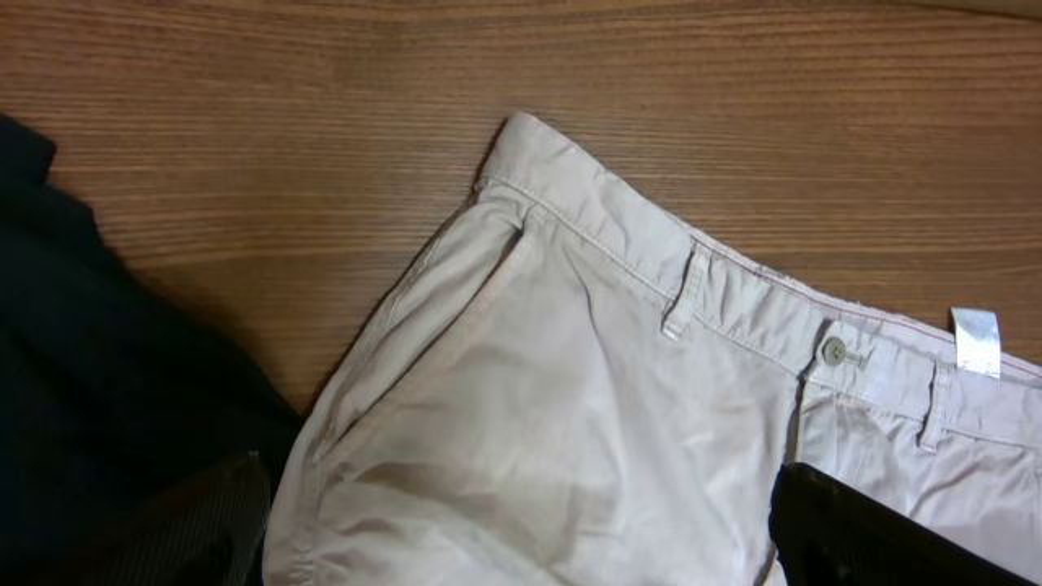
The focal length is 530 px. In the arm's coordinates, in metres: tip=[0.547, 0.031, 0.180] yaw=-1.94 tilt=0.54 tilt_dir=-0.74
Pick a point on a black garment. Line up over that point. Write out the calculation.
Black garment: pixel (139, 397)
Where the gripper would land: (444, 374)
Error right in the picture ≈ -0.136 m
Error up in the picture ≈ -0.009 m
Picture right, in the arm's axes = (cos(yaw), sin(yaw)) = (cos(-1.94), sin(-1.94)) = (-0.361, -0.933)
Picture up, in the arm's axes = (-sin(yaw), cos(yaw)) = (0.933, -0.361)
Move = error right · picture right + error up · picture up = -0.136 · (-0.361, -0.933) + (-0.009) · (0.933, -0.361) = (0.041, 0.130) m
Target = tip + move = (0.547, 0.031) + (0.041, 0.130) = (0.588, 0.161) m
Distance to move = √(0.041² + 0.130²) = 0.136 m
Lined up before the move (within 0.02 m)? 0.136 ≥ 0.02, so no
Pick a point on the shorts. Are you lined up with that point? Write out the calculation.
Shorts: pixel (588, 381)
Where the gripper would land: (444, 374)
Error right in the picture ≈ 0.079 m
Error up in the picture ≈ -0.005 m
Picture right, in the arm's axes = (cos(yaw), sin(yaw)) = (cos(-1.94), sin(-1.94)) = (-0.361, -0.933)
Picture up, in the arm's axes = (-sin(yaw), cos(yaw)) = (0.933, -0.361)
Move = error right · picture right + error up · picture up = 0.079 · (-0.361, -0.933) + (-0.005) · (0.933, -0.361) = (-0.033, -0.072) m
Target = tip + move = (0.547, 0.031) + (-0.033, -0.072) = (0.514, -0.041) m
Distance to move = √((-0.033)² + (-0.072)²) = 0.079 m
Lined up (within 0.02 m)? 0.079 ≥ 0.02, so no
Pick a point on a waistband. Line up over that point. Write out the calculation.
Waistband: pixel (779, 318)
Where the gripper would land: (444, 374)
Error right in the picture ≈ 0.199 m
Error up in the picture ≈ 0.032 m
Picture right, in the arm's axes = (cos(yaw), sin(yaw)) = (cos(-1.94), sin(-1.94)) = (-0.361, -0.933)
Picture up, in the arm's axes = (-sin(yaw), cos(yaw)) = (0.933, -0.361)
Move = error right · picture right + error up · picture up = 0.199 · (-0.361, -0.933) + 0.032 · (0.933, -0.361) = (-0.042, -0.197) m
Target = tip + move = (0.547, 0.031) + (-0.042, -0.197) = (0.505, -0.166) m
Distance to move = √((-0.042)² + (-0.197)²) = 0.201 m
Lined up before the move (within 0.02 m)? 0.201 ≥ 0.02, so no
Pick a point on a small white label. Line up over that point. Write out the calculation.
Small white label: pixel (979, 342)
Where the gripper would land: (444, 374)
Error right in the picture ≈ 0.352 m
Error up in the picture ≈ 0.017 m
Picture right, in the arm's axes = (cos(yaw), sin(yaw)) = (cos(-1.94), sin(-1.94)) = (-0.361, -0.933)
Picture up, in the arm's axes = (-sin(yaw), cos(yaw)) = (0.933, -0.361)
Move = error right · picture right + error up · picture up = 0.352 · (-0.361, -0.933) + 0.017 · (0.933, -0.361) = (-0.111, -0.335) m
Target = tip + move = (0.547, 0.031) + (-0.111, -0.335) = (0.436, -0.304) m
Distance to move = √((-0.111)² + (-0.335)²) = 0.353 m
Lined up before the move (within 0.02 m)? 0.353 ≥ 0.02, so no
